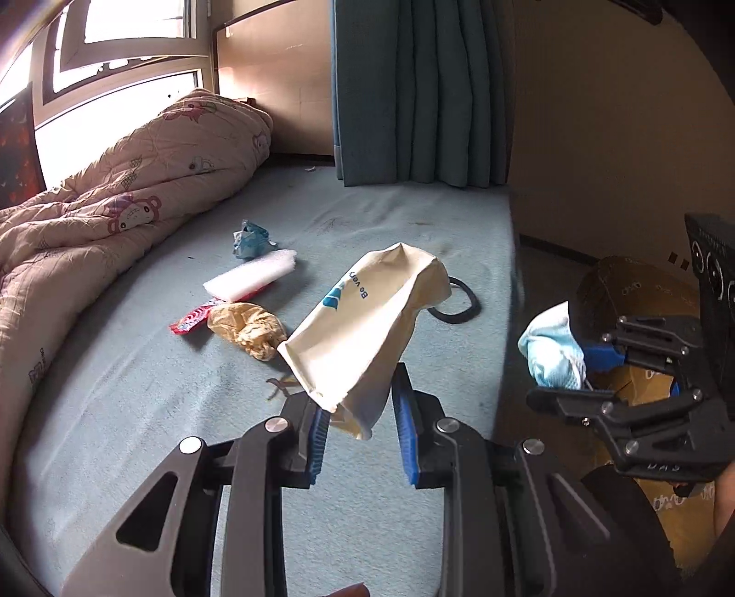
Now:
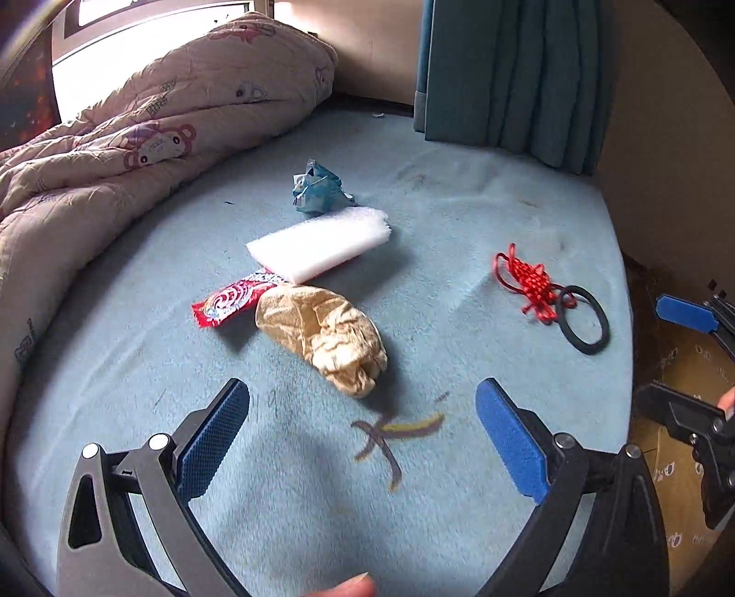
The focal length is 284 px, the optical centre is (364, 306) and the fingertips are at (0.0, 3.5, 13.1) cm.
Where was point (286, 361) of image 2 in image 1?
[228, 350]
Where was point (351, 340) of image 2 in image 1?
[260, 327]
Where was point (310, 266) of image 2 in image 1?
[241, 290]
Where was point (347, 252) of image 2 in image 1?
[265, 279]
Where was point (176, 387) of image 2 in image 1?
[160, 377]
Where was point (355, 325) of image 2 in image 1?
[265, 320]
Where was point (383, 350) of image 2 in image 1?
[284, 334]
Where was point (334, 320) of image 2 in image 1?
[253, 319]
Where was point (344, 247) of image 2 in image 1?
[263, 276]
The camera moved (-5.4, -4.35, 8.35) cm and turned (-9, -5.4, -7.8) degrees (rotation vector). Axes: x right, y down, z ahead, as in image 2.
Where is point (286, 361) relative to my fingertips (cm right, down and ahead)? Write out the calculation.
Match in image 1: (228, 350)
Lens distortion: small
With the camera's turn undone = (228, 350) rotated by (9, 5.4, 7.8) degrees = (259, 288)
Shift in y = 288 − 361 = -73 px
Pixels from centre = 288 − 306 = -18 px
Depth = (focal length × move down − pixels from centre × move ahead) ÷ shift = (284 × (-4.35) − (-18) × 8.35) ÷ (-73) = (-1235.4 − (-150.3)) ÷ (-73) = -1085.1 ÷ (-73) = 14.9 cm
Right of the camera ≈ -4.3 cm
Down from the camera ≈ 3.0 cm
Offset = (right, down, depth) − fingertips = (-4.3, 3.0, 14.9) − (0.0, 3.5, 13.1) = (-4.3, -0.5, 1.8) cm
Between the fingers? no
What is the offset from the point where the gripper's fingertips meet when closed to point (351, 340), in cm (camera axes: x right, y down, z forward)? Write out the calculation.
Match in image 1: (260, 327)
Lens distortion: small
With the camera's turn undone = (260, 327) rotated by (9, 5.4, 7.8) degrees = (290, 270)
Shift in y = 270 − 340 = -70 px
Pixels from centre = 270 − 306 = -36 px
Depth = (focal length × move down − pixels from centre × move ahead) ÷ shift = (284 × (-4.35) − (-36) × 8.35) ÷ (-70) = (-1235.4 − (-300.6)) ÷ (-70) = -934.8 ÷ (-70) = 13.4 cm
Right of the camera = (x − centre x) × depth ÷ focal length = (351 − 364) × 13.4 ÷ 284 = -0.6 cm
Down from the camera = (y − centre y) × depth ÷ focal length = (340 − 306) × 13.4 ÷ 284 = 1.6 cm
Offset = (right, down, depth) − fingertips = (-0.6, 1.6, 13.4) − (0.0, 3.5, 13.1) = (-0.6, -1.9, 0.3) cm
Between the fingers? maybe
